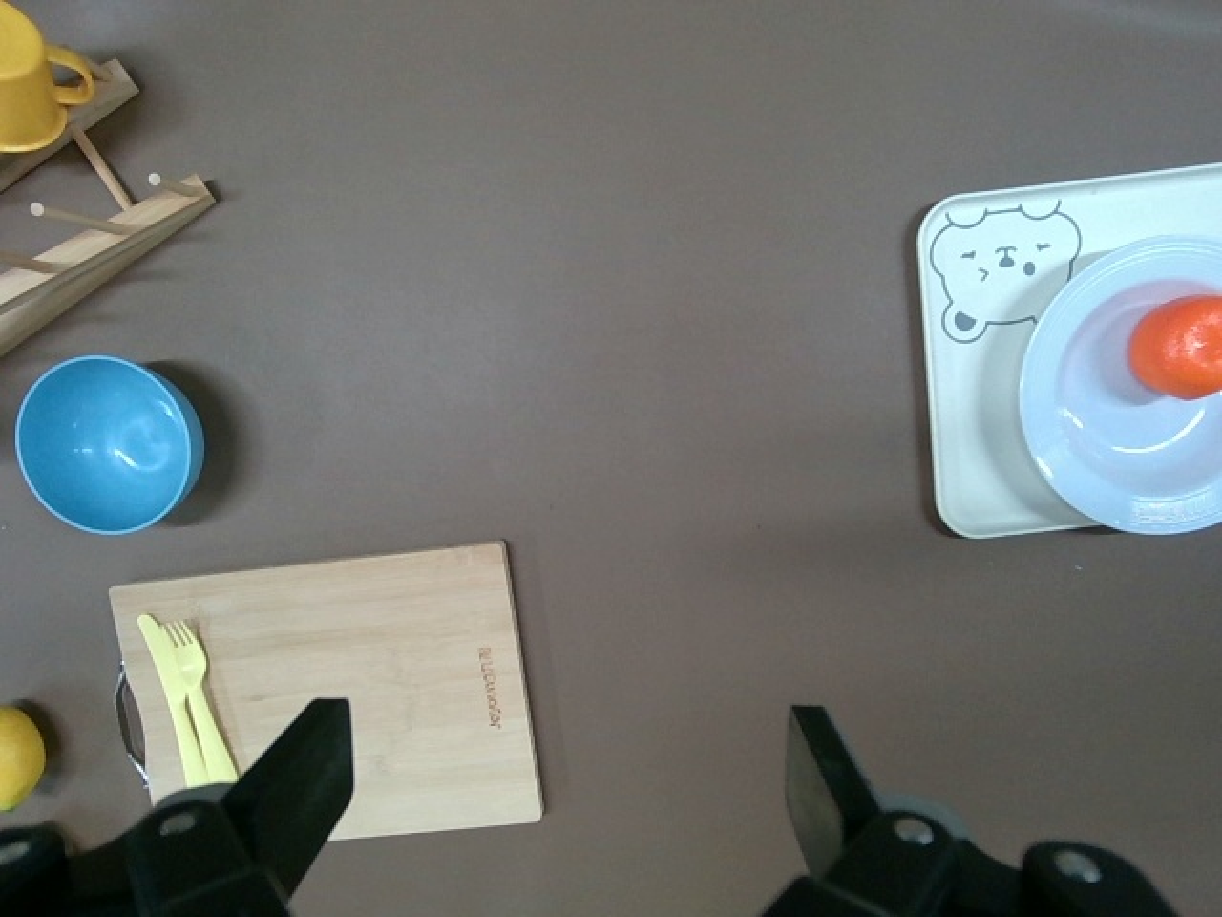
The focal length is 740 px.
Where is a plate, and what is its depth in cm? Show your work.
Pixel: (1131, 453)
Opposite edges: (1120, 249), (1120, 528)
Size in pixels = 528 - 249 = 279 px
True size: about 21.5 cm
Depth = focal length * true size / size in pixels = 740 * 21.5 / 279 = 57.0 cm
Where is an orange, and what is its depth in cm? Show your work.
Pixel: (1177, 339)
Opposite edges: (1175, 300), (1175, 396)
Size in pixels = 396 - 300 = 96 px
True size: about 6.9 cm
Depth = focal length * true size / size in pixels = 740 * 6.9 / 96 = 53.2 cm
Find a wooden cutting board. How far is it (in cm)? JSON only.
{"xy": [405, 635], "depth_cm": 60.0}
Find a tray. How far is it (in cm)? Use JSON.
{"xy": [999, 253], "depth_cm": 56.8}
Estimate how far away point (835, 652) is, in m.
0.608
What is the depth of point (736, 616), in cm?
60.8
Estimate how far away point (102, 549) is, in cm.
61.2
